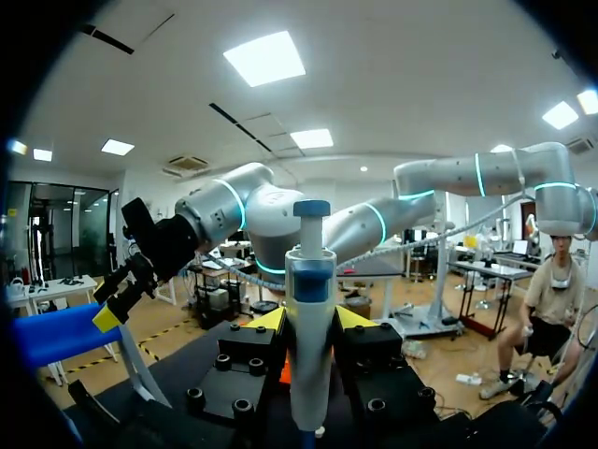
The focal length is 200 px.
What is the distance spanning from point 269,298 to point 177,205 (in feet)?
10.215

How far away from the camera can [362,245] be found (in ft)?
1.159

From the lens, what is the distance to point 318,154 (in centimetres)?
367.4

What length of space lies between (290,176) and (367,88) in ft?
11.279

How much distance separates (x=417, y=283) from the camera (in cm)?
369.9

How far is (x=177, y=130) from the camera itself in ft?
7.041

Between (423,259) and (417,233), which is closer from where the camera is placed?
(423,259)

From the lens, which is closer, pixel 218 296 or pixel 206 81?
pixel 206 81

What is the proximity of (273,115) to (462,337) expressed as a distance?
3.492 meters

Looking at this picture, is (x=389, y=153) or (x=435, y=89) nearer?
(x=435, y=89)

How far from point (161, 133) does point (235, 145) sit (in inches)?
53.91

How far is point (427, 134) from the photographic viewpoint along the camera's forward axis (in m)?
2.418

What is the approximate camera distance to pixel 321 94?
5.897ft

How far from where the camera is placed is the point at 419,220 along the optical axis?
432 millimetres

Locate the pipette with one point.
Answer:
(308, 282)

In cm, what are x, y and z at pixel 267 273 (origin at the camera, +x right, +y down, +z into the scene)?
(-6.4, 6.1, 29.9)

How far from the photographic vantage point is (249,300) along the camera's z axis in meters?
2.978

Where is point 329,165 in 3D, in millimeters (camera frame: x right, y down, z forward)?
(439, -1471, 4053)
